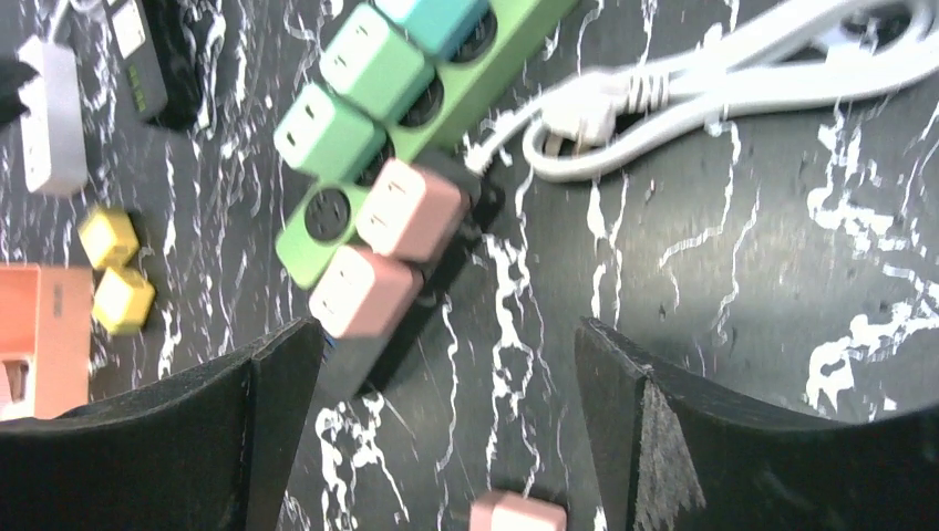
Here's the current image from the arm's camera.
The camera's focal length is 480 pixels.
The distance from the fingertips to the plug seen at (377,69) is 15 cm.
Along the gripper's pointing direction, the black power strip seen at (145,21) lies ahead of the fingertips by 33 cm.
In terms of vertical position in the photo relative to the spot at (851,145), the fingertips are further down.
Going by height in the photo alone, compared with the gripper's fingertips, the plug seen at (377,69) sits higher.
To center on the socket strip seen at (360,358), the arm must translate left.
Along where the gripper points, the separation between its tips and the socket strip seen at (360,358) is 6 cm.
